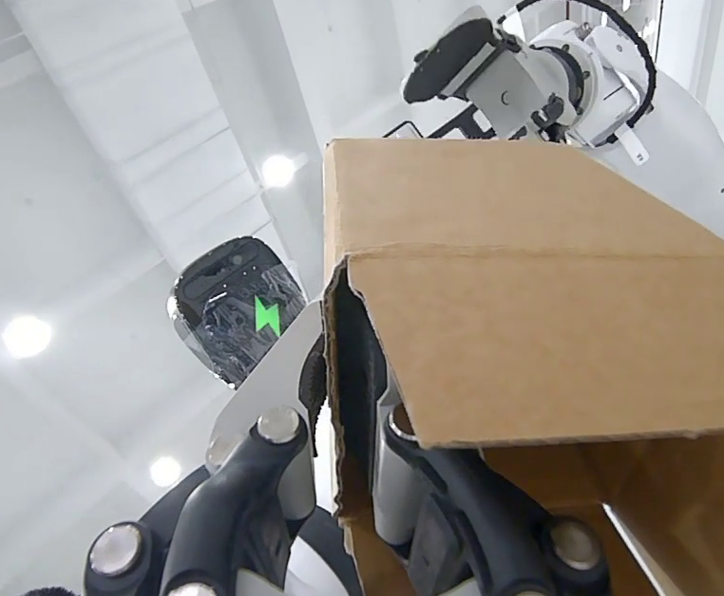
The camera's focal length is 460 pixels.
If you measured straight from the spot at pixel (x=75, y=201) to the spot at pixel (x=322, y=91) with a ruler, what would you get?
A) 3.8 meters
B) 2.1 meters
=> B
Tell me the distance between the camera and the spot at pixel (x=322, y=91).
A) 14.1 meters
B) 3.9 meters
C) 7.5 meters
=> B
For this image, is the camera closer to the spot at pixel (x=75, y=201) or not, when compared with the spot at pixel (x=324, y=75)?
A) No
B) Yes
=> B
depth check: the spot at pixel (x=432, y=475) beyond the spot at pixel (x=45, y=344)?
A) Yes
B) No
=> B
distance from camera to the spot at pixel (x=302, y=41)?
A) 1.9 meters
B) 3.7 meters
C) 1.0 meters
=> B
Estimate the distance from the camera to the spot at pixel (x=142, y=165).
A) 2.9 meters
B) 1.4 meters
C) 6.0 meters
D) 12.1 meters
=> A
